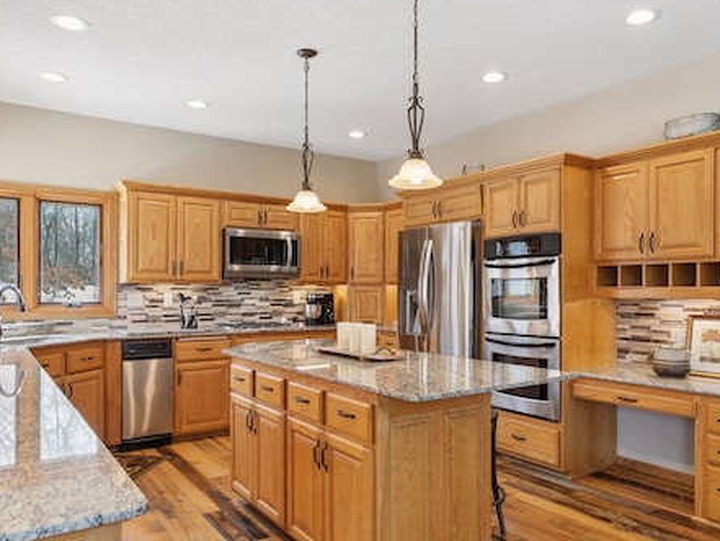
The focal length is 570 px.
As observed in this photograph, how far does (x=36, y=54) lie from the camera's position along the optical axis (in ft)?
12.4

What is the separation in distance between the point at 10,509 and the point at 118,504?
0.59 feet

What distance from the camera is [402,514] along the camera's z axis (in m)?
2.25

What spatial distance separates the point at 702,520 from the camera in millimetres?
3065

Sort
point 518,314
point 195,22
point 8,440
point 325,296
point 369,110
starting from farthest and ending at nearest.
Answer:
point 325,296 → point 369,110 → point 518,314 → point 195,22 → point 8,440

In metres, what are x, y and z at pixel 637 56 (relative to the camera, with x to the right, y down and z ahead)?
(1.79, -1.37, 3.75)

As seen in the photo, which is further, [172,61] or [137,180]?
[137,180]

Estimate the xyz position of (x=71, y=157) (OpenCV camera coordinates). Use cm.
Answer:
(-250, -97, 502)

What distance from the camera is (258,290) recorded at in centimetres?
596

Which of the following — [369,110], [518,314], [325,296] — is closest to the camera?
[518,314]

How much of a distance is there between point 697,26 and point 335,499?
327 centimetres

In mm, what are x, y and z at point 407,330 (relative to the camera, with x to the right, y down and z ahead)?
(423, 544, 5081)

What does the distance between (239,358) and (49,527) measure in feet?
7.77

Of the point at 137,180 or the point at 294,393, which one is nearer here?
the point at 294,393

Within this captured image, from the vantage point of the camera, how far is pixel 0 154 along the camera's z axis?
4724 mm

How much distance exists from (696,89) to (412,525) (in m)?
3.35

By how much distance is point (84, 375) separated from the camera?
4.37 metres

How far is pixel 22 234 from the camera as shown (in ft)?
15.8

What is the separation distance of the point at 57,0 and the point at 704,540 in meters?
4.39

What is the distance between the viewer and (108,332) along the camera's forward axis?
4.83m

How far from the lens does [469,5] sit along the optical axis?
312cm

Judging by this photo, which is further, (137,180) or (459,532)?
(137,180)

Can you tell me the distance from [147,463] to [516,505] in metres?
2.69
